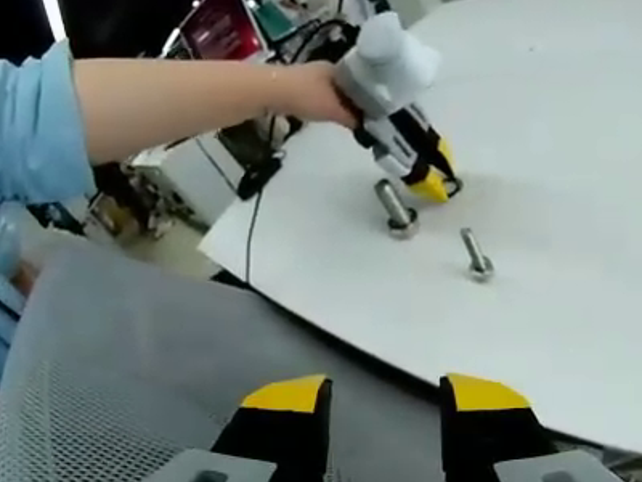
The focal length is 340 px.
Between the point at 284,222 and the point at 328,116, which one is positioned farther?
the point at 284,222

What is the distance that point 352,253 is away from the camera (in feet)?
1.302

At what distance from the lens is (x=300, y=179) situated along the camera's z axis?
0.595 metres

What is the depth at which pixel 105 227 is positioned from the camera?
14.566 feet

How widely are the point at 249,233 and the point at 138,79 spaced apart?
37.5 cm

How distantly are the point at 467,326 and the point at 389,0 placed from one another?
3883 millimetres

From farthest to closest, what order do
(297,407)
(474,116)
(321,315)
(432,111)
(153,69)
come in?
(432,111)
(474,116)
(321,315)
(153,69)
(297,407)

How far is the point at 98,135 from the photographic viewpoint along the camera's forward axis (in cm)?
21.9

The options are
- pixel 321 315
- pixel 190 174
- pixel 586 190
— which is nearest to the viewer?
pixel 586 190

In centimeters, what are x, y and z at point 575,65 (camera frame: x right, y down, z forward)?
(39.6, -28.4, 37.5)

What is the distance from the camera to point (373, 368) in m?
0.296

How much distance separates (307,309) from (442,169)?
22.3cm

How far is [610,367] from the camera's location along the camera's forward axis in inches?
6.28

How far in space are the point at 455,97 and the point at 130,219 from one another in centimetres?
494.1

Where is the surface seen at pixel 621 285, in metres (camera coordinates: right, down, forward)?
(0.231, 0.038, 0.185)

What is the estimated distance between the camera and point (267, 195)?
633 mm

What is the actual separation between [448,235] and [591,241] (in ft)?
0.476

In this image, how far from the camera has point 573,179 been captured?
10.66 inches

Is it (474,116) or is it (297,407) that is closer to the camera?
(297,407)

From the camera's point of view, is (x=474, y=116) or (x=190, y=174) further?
(x=190, y=174)

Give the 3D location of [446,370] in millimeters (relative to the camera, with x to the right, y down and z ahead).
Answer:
(96, 103, 241)

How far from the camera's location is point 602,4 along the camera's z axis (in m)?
0.448

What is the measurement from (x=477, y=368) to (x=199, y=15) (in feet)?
3.450
